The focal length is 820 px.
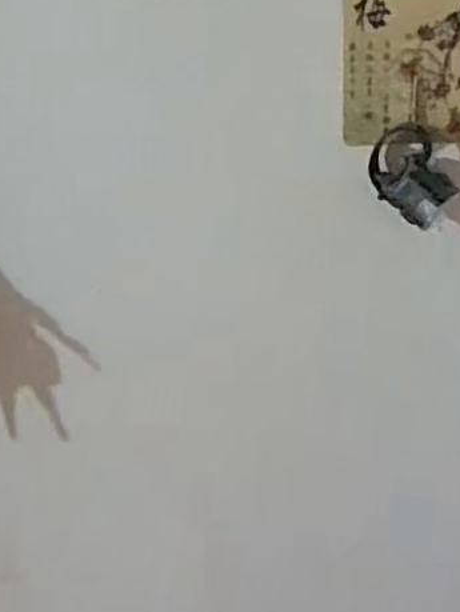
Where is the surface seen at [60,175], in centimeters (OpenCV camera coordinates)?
(-9.8, -7.6, 46.9)

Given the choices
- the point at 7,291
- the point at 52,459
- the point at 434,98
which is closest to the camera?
the point at 434,98

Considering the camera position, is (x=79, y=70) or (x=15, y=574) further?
(x=15, y=574)

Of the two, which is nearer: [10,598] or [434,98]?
[434,98]

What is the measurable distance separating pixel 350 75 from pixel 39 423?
0.27 m

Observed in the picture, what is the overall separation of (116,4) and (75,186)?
4.30 inches

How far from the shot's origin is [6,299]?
0.47m

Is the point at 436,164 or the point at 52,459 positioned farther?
the point at 52,459

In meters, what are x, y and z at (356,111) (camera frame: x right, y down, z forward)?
(0.067, -0.103, 0.423)

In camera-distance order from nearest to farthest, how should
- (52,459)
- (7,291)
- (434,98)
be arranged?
(434,98), (7,291), (52,459)

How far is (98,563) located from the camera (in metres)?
0.55

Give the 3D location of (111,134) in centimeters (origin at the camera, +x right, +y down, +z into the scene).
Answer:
(-7.1, -10.4, 48.2)

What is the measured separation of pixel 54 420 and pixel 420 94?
28.4cm

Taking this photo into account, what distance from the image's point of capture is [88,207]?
484 mm

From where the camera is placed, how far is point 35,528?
538 millimetres

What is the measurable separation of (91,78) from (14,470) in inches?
9.62

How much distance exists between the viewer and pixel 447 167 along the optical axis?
0.43m

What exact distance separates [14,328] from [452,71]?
11.06 inches

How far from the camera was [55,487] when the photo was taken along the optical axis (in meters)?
0.53

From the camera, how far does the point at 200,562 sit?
22.55 inches

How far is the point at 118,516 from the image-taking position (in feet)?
1.79

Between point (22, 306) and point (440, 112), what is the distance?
0.26 metres

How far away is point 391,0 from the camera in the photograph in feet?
1.31
